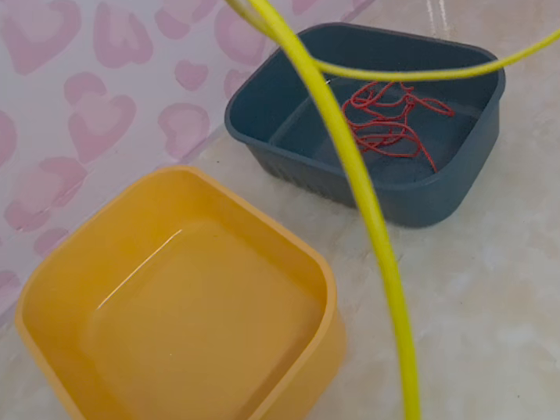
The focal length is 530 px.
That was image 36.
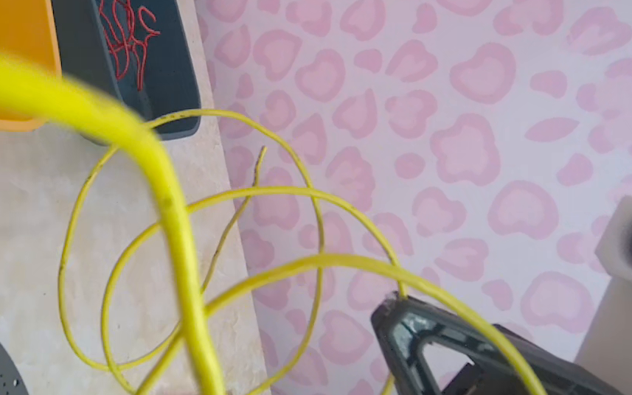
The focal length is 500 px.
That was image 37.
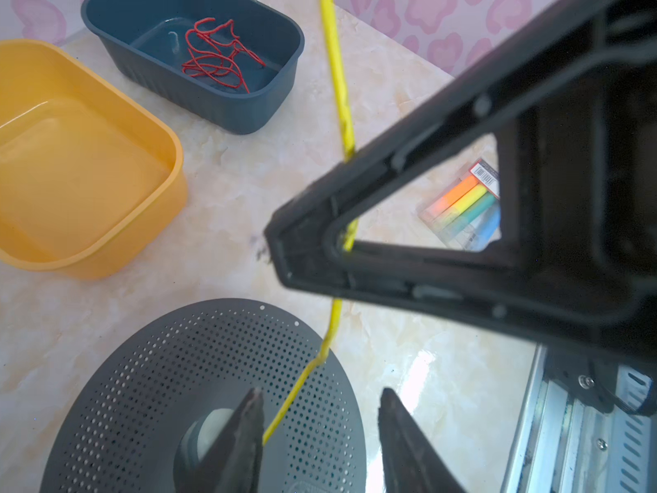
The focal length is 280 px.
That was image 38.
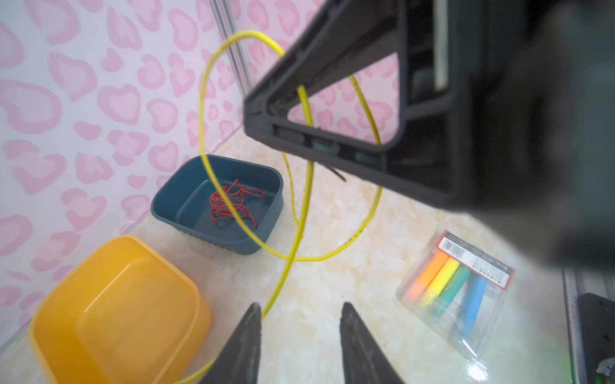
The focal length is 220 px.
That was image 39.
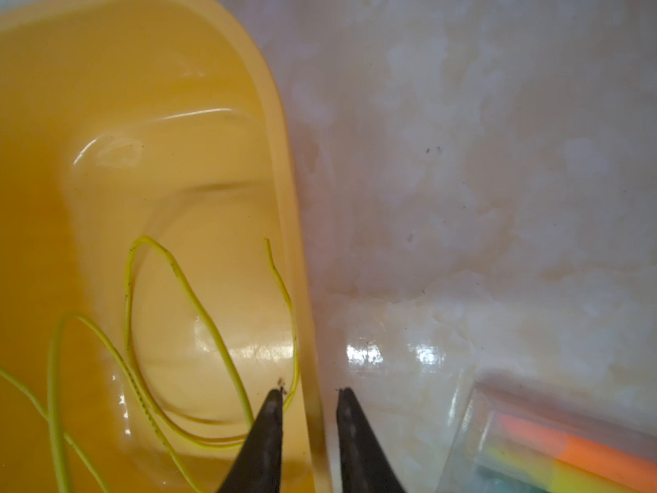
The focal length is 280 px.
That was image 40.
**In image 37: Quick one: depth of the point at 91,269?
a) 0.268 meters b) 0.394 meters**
b)

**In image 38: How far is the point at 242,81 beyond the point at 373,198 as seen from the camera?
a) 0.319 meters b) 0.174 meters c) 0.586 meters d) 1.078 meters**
a)

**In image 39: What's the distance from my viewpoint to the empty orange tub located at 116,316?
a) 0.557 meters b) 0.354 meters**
b)

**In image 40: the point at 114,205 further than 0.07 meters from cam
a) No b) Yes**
b)

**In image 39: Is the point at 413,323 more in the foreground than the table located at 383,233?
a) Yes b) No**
a)

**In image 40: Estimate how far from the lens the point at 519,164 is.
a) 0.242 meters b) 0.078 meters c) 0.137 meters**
c)

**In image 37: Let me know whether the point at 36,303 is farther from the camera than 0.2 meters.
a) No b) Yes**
b)

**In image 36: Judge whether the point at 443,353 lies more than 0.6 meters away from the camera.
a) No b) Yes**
a)

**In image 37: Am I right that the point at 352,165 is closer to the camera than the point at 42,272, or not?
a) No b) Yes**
a)

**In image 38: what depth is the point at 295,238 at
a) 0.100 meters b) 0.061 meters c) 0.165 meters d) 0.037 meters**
b)

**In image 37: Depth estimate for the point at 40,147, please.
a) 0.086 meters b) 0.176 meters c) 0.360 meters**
c)

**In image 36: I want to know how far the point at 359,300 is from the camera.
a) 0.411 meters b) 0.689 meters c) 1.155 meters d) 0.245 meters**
a)

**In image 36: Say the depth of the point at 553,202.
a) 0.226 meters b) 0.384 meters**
b)

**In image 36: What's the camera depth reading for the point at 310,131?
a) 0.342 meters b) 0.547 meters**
b)

